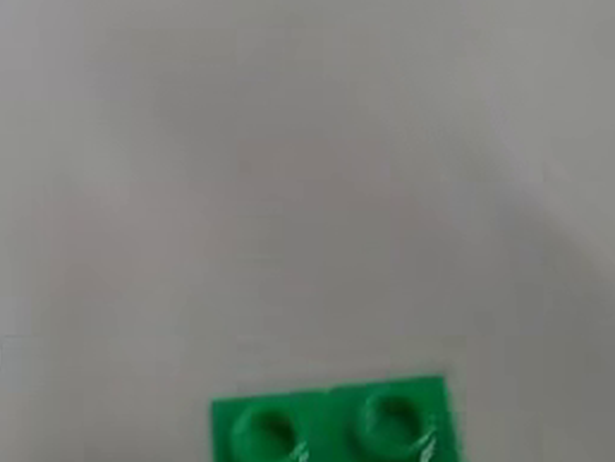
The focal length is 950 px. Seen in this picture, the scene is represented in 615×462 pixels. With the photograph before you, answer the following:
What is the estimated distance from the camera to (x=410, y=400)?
0.386 ft

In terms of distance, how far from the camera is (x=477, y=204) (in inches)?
6.57

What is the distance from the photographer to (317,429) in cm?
11.7

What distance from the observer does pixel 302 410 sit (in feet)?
0.384

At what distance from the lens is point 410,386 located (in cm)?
11.7

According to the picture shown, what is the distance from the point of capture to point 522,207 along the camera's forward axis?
0.166m
